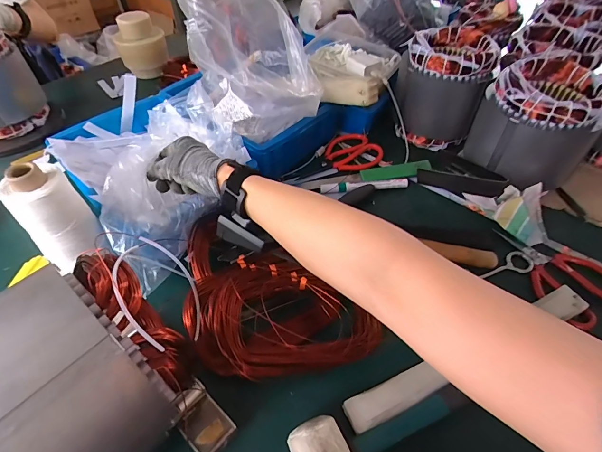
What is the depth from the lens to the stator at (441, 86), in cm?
60.0
